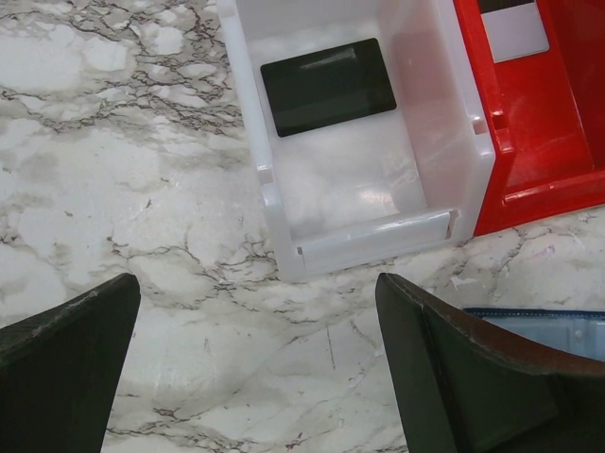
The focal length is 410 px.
Can you tell how far the spot at pixel (363, 112) is from the camera, in inches? Somewhere near 11.3 in.
Checking: how far is the spot at pixel (19, 282) from my camera right now, in inches? Around 10.4 in.
How far is the spot at pixel (387, 384) to the spot at pixel (362, 76), in inches? I get 8.3 in.
Does the spot at pixel (322, 365) fall at a range of less than 20 in from the camera? Return a boolean. True
